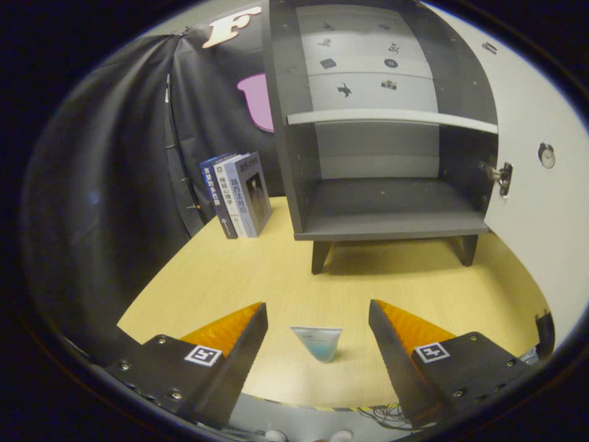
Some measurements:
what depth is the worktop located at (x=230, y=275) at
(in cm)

The camera is 41.5 centimeters from the worktop located at (x=230, y=275).

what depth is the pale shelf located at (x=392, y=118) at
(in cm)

The camera is 21.1 centimeters from the pale shelf located at (x=392, y=118).

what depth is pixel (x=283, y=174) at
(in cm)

The camera is 26.8 centimeters from pixel (x=283, y=174).

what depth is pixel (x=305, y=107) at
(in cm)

The camera is 35.9 centimeters from pixel (x=305, y=107).

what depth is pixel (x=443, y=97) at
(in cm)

The camera is 29.8 centimeters from pixel (x=443, y=97).

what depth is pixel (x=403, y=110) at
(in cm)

The camera is 20.0 centimeters from pixel (x=403, y=110).

